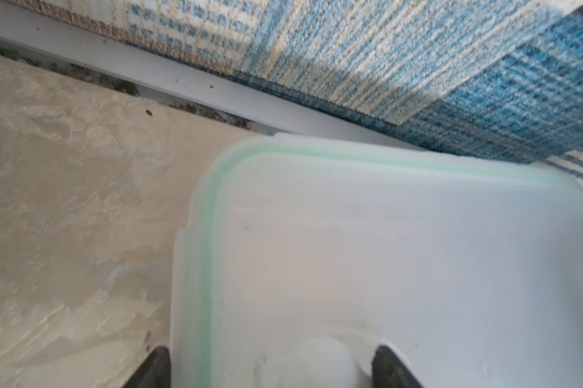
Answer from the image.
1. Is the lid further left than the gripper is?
No
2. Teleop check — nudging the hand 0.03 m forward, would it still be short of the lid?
Yes
